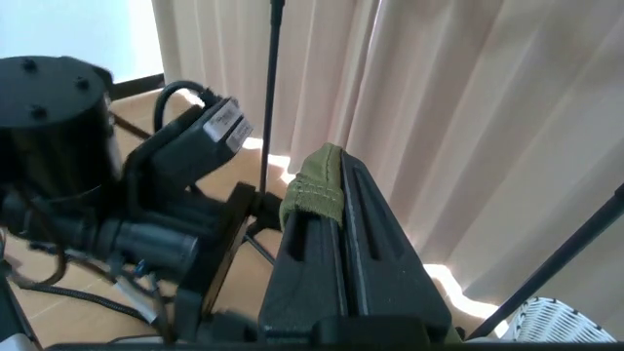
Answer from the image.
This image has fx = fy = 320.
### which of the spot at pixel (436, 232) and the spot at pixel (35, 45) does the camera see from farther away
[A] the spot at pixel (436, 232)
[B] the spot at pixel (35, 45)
B

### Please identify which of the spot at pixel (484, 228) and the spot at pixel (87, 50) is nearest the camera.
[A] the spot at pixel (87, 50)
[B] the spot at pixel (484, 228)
B

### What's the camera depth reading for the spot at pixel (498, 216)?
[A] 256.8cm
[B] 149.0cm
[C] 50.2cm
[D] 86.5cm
D

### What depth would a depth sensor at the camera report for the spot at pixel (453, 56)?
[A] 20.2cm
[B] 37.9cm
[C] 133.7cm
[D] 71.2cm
D

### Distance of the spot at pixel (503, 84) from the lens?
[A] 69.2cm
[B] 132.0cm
A

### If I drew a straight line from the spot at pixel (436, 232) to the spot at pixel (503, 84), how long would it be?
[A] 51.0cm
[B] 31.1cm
A

